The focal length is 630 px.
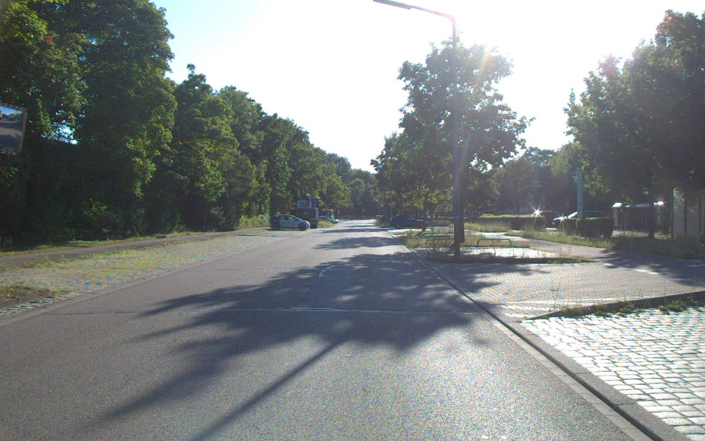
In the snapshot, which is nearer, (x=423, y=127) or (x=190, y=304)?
(x=190, y=304)

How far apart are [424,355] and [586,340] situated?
85.8 inches

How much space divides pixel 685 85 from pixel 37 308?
29.3 m

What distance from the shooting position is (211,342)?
7670 mm

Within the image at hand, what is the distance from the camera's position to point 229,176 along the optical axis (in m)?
56.9

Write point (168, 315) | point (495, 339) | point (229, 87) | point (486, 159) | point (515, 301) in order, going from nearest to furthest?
point (495, 339)
point (168, 315)
point (515, 301)
point (486, 159)
point (229, 87)

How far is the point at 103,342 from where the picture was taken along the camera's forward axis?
313 inches

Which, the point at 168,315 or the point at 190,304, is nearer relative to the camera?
the point at 168,315

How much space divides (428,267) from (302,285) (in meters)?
6.04

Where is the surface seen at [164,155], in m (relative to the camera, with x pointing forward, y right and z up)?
(41.74, -12.24, 4.03)

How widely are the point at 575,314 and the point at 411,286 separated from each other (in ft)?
15.5

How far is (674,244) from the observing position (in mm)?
20044

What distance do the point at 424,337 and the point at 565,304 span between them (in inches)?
117

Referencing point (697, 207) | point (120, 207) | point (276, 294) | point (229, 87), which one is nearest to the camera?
point (276, 294)

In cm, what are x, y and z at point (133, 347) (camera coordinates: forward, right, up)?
(759, -259, -143)

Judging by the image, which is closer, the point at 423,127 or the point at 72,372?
the point at 72,372

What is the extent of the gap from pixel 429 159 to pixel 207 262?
13550 millimetres

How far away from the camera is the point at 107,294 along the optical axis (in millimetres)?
13139

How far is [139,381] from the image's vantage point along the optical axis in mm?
5928

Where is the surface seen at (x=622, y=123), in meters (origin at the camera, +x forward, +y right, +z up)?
(30.87, 13.25, 4.55)

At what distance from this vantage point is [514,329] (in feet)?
28.7

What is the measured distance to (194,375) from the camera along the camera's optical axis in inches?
237

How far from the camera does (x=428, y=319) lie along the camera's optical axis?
9334 mm
